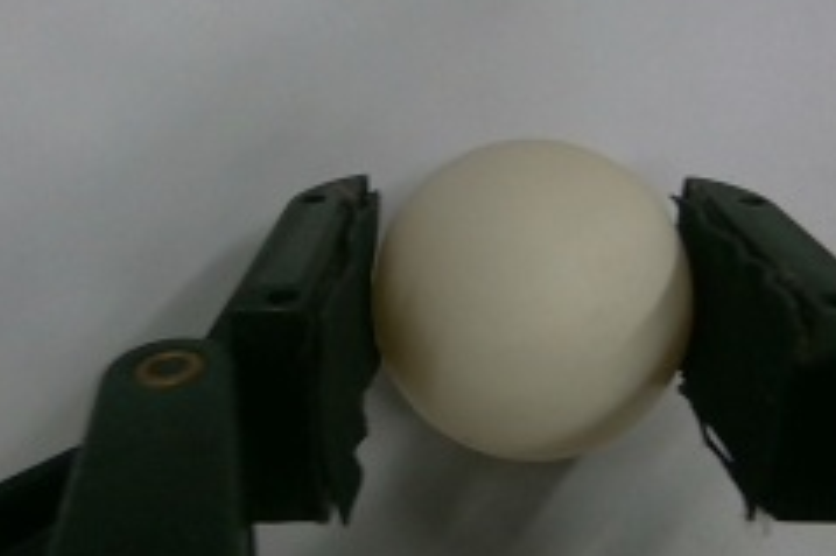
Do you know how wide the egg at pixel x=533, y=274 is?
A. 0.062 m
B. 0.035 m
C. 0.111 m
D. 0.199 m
B
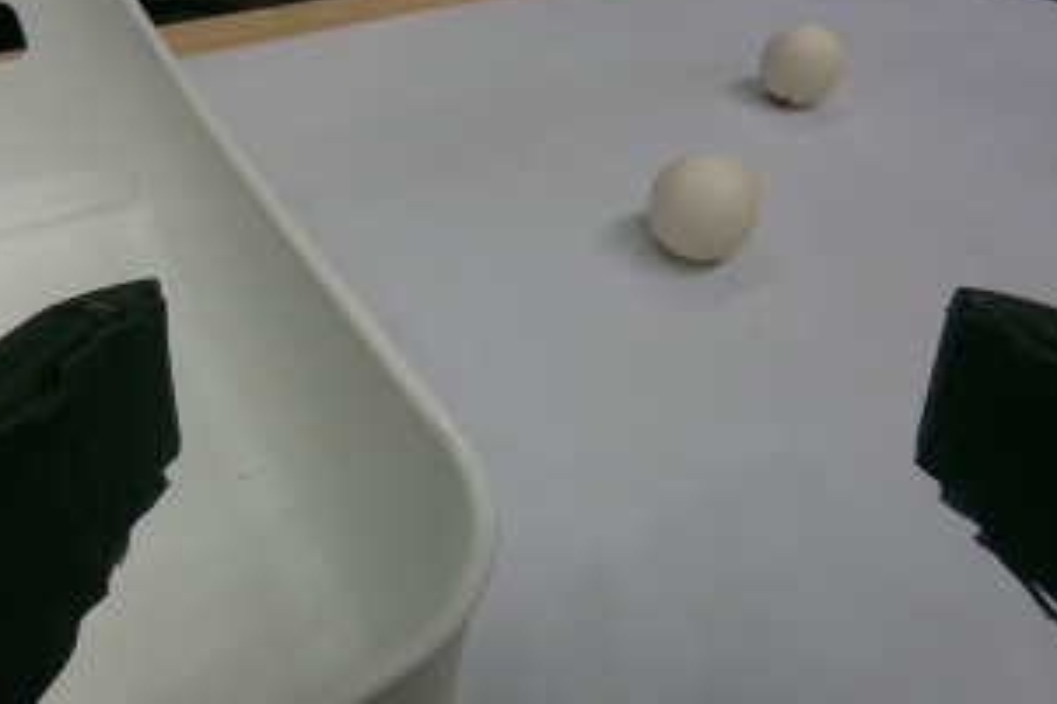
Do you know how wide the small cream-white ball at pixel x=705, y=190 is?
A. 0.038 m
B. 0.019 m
A
